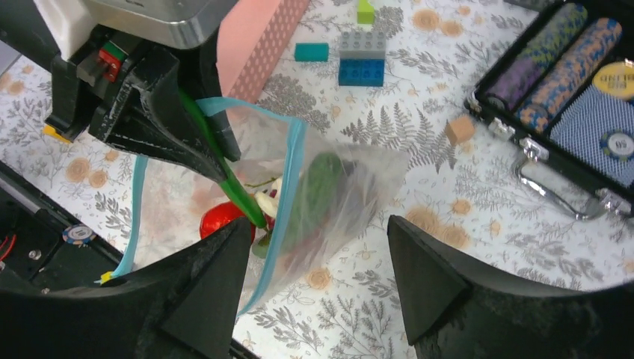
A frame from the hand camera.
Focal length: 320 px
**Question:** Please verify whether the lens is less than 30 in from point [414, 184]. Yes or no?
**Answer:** Yes.

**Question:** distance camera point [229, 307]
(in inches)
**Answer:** Roughly 5 in.

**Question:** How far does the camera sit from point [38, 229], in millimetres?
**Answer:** Roughly 454 mm.

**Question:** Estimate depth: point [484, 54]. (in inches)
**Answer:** Roughly 18 in.

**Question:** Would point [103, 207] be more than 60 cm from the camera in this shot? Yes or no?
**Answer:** No.

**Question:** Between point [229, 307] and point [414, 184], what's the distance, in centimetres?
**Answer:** Roughly 34 cm.

